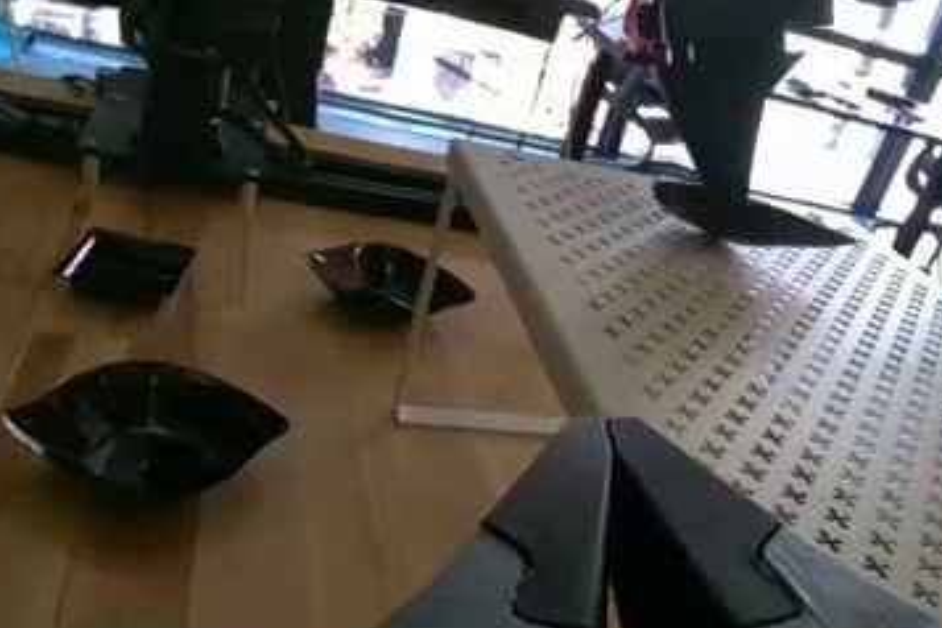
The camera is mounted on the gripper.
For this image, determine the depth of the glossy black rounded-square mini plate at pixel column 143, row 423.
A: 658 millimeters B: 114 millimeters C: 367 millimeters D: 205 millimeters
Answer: C
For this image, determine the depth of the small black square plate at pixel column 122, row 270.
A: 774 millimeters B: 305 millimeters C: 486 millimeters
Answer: C
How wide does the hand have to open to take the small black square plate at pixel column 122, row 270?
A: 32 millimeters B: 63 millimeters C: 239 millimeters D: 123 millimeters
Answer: B
